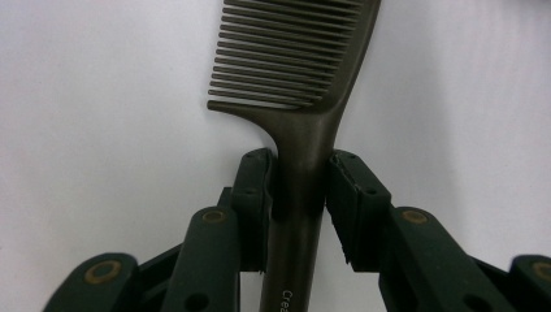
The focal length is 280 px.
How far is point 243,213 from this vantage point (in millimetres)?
68

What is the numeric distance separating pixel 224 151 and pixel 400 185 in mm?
73

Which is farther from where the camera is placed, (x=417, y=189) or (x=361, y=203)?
(x=417, y=189)

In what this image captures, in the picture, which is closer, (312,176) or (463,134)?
(312,176)

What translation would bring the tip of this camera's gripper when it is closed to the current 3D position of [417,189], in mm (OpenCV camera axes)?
(51, 7, 5)

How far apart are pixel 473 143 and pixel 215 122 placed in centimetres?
10.5

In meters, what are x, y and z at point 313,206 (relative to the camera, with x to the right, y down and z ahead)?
(0.012, 0.016, 0.089)

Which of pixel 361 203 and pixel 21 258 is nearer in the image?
pixel 361 203

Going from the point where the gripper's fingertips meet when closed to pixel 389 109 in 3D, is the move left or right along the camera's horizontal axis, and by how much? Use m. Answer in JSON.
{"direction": "right", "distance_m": 0.035}

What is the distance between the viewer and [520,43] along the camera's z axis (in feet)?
0.359

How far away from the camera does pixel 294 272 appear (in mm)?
91

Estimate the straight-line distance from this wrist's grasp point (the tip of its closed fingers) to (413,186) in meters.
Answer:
0.049

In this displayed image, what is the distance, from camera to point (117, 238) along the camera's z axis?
0.346ft

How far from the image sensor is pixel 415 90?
4.26 inches

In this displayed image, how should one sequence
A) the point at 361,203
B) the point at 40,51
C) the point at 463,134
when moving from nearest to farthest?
the point at 361,203, the point at 40,51, the point at 463,134

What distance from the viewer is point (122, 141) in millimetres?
99

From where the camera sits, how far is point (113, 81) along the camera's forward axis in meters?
0.094

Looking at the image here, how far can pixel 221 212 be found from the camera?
68mm

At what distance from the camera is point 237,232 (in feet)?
0.203

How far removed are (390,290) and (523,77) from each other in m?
0.107

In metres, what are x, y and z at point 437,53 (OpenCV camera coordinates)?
(0.062, -0.039, 0.106)

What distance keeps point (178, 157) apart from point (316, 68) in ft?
0.188

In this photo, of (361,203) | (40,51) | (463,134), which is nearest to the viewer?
(361,203)

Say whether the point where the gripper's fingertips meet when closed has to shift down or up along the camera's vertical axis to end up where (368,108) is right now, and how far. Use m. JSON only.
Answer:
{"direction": "up", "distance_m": 0.024}

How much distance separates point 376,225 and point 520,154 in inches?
3.75

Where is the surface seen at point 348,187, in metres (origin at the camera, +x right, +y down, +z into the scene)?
(0.020, 0.009, 0.075)

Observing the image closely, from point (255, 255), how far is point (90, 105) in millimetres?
75
